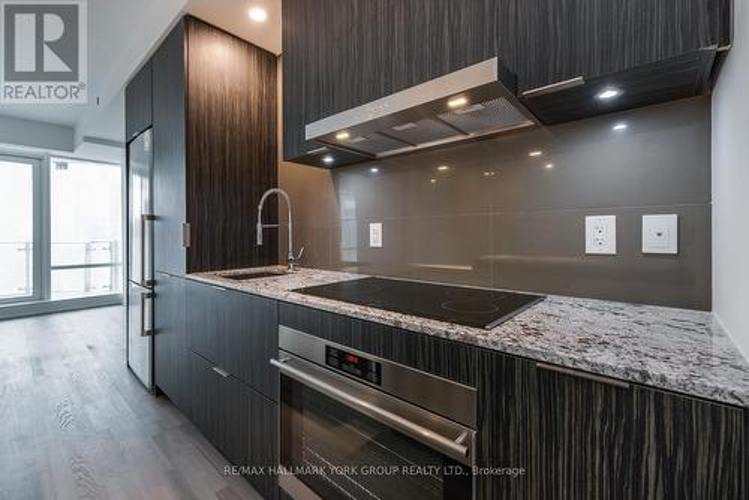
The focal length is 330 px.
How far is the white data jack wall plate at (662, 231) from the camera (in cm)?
94.5
